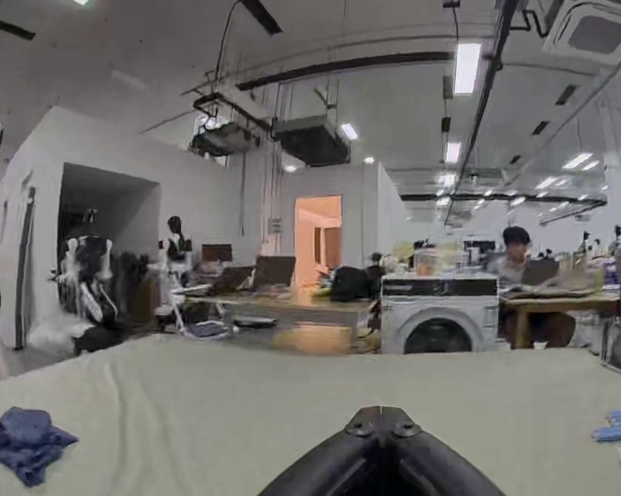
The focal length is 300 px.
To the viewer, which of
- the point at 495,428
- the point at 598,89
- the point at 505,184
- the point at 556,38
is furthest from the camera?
the point at 505,184

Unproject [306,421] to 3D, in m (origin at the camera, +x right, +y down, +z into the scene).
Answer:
(-0.024, 0.389, 0.610)

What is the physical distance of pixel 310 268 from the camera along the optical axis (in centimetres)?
692.9

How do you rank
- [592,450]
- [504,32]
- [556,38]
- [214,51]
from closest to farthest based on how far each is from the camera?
[592,450]
[556,38]
[504,32]
[214,51]

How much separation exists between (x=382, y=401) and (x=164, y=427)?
1.759ft

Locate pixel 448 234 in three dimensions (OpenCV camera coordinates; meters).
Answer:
(3.986, -0.446, 8.185)

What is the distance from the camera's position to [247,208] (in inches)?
263.54

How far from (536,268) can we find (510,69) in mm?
6242

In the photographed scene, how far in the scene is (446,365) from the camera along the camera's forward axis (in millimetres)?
914

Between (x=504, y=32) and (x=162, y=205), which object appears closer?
(x=504, y=32)

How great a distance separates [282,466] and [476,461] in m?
0.349

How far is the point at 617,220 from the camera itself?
154.92 inches

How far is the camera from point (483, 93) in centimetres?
398.5

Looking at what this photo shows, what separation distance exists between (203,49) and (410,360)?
692.6cm

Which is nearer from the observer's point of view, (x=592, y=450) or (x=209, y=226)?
(x=592, y=450)

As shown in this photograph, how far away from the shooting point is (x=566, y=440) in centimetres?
34.7

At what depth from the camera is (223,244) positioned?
6.338 meters

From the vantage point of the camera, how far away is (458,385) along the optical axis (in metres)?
0.728

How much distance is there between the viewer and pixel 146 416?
59.8cm

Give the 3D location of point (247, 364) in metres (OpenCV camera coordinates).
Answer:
(-0.241, 0.411, 1.037)

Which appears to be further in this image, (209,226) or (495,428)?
(209,226)

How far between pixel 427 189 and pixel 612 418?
898.2 centimetres

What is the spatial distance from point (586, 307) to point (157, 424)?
1.738 metres
